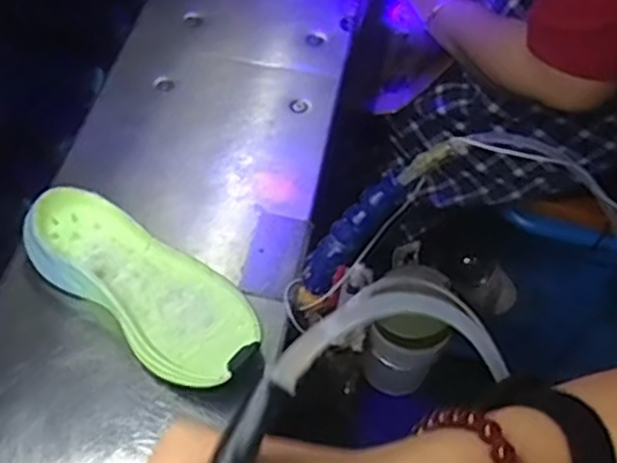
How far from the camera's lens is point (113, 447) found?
0.522m

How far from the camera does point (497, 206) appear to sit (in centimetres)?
97.7

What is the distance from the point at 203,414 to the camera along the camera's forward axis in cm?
53.8

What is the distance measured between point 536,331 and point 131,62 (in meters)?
0.766

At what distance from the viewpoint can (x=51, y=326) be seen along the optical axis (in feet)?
1.896

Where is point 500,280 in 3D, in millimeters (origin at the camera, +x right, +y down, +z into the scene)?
(322, 82, 1232)

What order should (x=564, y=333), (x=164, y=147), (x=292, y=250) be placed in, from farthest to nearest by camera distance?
1. (x=564, y=333)
2. (x=164, y=147)
3. (x=292, y=250)

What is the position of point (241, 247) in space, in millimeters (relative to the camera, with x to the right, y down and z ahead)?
(-59, 14, 630)

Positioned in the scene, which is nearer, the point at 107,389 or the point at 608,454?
the point at 608,454

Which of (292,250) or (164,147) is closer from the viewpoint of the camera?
(292,250)

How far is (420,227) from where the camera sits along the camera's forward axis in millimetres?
1201

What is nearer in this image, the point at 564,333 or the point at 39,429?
the point at 39,429

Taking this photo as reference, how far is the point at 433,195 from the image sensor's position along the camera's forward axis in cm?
102.4

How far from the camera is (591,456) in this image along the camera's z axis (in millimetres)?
271

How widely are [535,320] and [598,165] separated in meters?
0.377

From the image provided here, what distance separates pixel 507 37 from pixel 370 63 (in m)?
0.342

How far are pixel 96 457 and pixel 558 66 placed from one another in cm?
51.1

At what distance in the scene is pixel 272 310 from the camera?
595mm

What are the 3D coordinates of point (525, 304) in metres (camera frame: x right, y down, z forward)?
(0.357, 0.120, 1.207)

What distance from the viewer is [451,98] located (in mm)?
910

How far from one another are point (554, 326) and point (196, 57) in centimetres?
70.4

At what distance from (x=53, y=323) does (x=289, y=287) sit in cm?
19.3

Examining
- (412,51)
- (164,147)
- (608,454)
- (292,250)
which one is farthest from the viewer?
(412,51)
